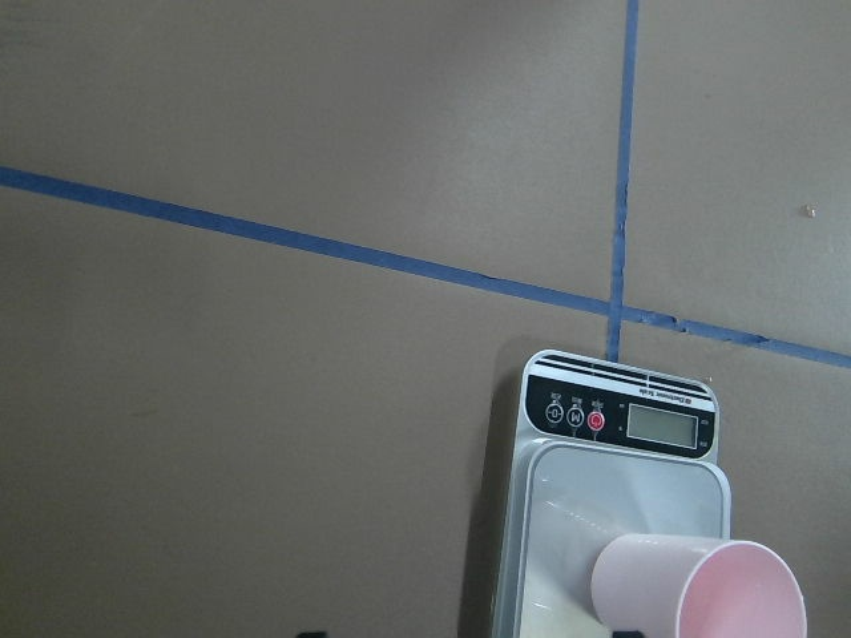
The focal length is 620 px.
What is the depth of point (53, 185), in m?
0.319
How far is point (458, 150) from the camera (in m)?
0.400
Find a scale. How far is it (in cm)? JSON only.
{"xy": [616, 455], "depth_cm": 37.3}
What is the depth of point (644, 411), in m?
0.398
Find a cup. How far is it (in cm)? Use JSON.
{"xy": [660, 585], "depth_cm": 29.1}
